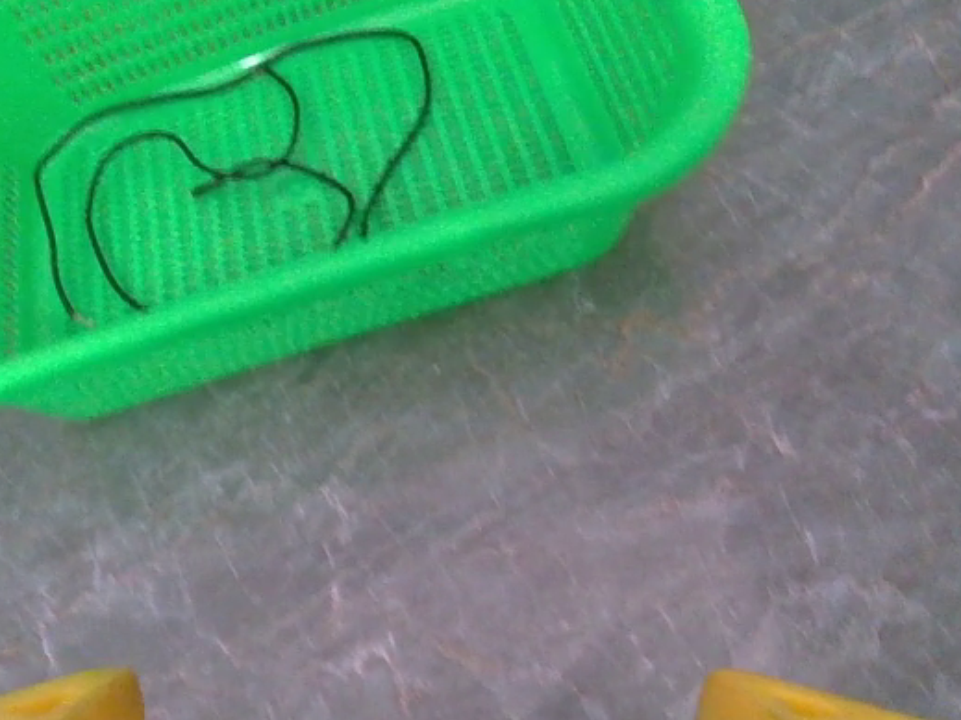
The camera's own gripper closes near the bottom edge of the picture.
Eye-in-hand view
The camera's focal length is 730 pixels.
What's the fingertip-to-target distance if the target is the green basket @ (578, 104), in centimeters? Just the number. 34.4
